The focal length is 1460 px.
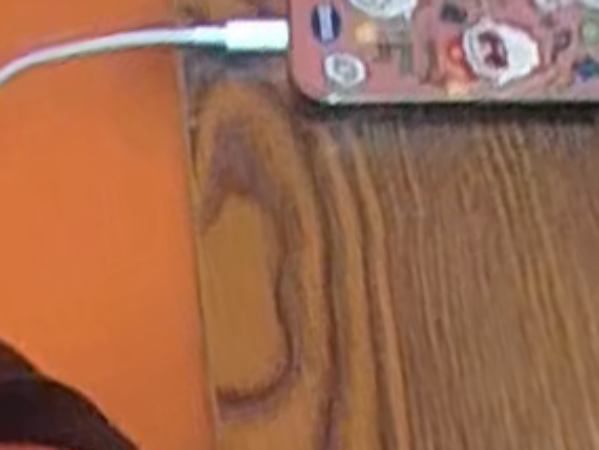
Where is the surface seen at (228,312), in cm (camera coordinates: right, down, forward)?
(-1.6, 2.0, 32.9)

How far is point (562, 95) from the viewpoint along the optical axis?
375 mm

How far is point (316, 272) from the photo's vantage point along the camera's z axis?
341 mm

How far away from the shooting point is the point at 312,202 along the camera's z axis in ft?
1.180

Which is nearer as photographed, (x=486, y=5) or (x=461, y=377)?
(x=461, y=377)

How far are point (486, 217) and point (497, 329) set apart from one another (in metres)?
0.033

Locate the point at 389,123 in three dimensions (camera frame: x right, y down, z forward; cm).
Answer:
(2.3, -2.6, 37.5)

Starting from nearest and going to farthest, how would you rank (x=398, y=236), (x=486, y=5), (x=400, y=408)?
1. (x=400, y=408)
2. (x=398, y=236)
3. (x=486, y=5)

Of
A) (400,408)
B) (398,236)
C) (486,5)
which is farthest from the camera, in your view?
(486,5)

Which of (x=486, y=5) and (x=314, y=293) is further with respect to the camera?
(x=486, y=5)

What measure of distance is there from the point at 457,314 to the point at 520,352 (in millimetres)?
16

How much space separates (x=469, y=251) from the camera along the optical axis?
1.137ft

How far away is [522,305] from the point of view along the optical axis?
0.338 m

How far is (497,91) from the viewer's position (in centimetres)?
37.4

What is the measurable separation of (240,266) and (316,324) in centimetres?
2.5

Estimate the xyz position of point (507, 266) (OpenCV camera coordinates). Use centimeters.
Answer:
(4.8, 0.9, 34.5)

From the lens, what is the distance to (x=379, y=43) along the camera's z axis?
1.265 ft

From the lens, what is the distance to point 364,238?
347 mm

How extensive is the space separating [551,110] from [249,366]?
4.29 inches

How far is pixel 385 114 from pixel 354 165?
0.056 feet

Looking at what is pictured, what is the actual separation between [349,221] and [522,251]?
0.041 metres

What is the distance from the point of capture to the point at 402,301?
33.5 centimetres

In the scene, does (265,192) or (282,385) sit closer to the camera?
(282,385)
